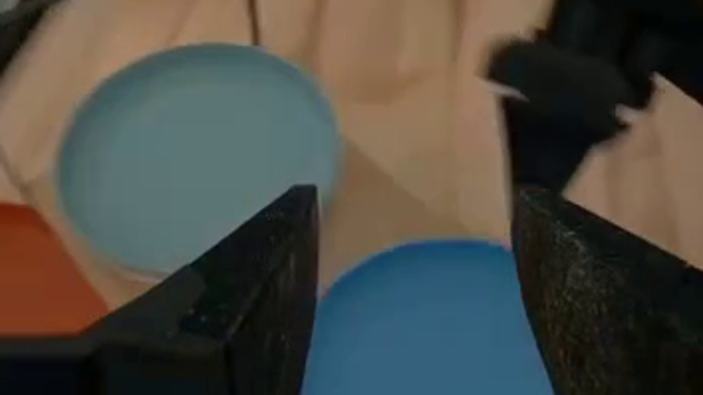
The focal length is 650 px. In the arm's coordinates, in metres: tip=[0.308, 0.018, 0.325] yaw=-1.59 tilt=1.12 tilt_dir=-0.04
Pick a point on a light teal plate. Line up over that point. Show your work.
Light teal plate: pixel (193, 149)
Where the gripper would land: below the picture
Gap right in the picture ≈ -0.117 m
Gap up in the picture ≈ 0.222 m
Picture right, in the arm's axes = (cos(yaw), sin(yaw)) = (cos(-1.59), sin(-1.59)) = (-0.019, -1.000)
Picture up, in the arm's axes = (-sin(yaw), cos(yaw)) = (1.000, -0.019)
Move = gap right × picture right + gap up × picture up = -0.117 × (-0.019, -1.000) + 0.222 × (1.000, -0.019) = (0.224, 0.113) m
New position = tip + move = (0.308, 0.018) + (0.224, 0.113) = (0.532, 0.131) m
Distance to move = √(0.224² + 0.113²) = 0.251 m
Already lined up (within 0.02 m)? 0.251 ≥ 0.02, so no
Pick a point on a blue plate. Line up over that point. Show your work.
Blue plate: pixel (420, 352)
Where the gripper would land: below the picture
Gap right in the picture ≈ 0.031 m
Gap up in the picture ≈ 0.087 m
Picture right, in the arm's axes = (cos(yaw), sin(yaw)) = (cos(-1.59), sin(-1.59)) = (-0.019, -1.000)
Picture up, in the arm's axes = (-sin(yaw), cos(yaw)) = (1.000, -0.019)
Move = gap right × picture right + gap up × picture up = 0.031 × (-0.019, -1.000) + 0.087 × (1.000, -0.019) = (0.086, -0.033) m
New position = tip + move = (0.308, 0.018) + (0.086, -0.033) = (0.394, -0.015) m
Distance to move = √(0.086² + (-0.033)²) = 0.092 m
Already lined up (within 0.02 m)? 0.092 ≥ 0.02, so no
